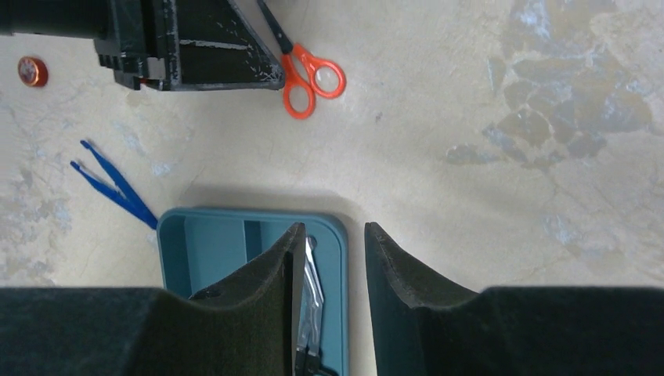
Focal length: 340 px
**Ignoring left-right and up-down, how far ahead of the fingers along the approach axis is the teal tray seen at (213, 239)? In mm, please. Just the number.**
69

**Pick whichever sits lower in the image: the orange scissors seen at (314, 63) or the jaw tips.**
the jaw tips

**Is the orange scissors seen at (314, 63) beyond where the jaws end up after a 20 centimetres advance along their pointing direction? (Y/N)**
N

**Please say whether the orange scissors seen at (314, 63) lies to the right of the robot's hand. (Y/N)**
N

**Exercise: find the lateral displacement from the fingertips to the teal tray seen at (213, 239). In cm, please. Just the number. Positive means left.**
11

